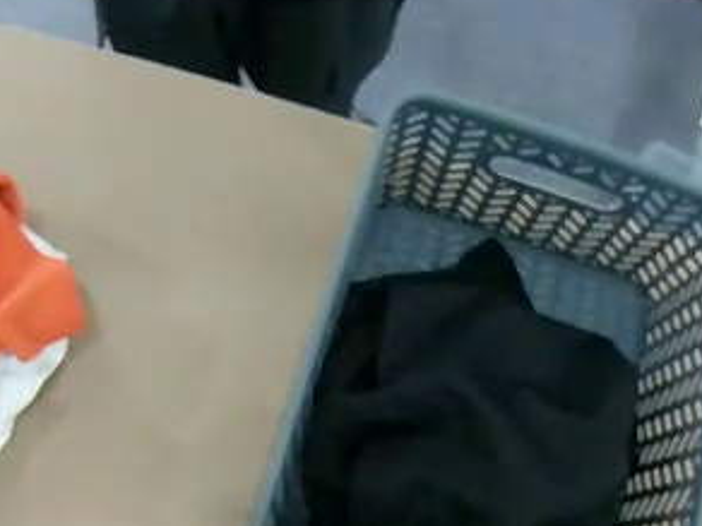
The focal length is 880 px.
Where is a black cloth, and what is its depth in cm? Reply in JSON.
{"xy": [470, 421], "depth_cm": 40.3}
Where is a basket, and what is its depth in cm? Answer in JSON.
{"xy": [626, 253], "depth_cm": 55.7}
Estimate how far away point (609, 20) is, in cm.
172.3
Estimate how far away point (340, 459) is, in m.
0.428
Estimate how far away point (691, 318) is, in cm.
50.9
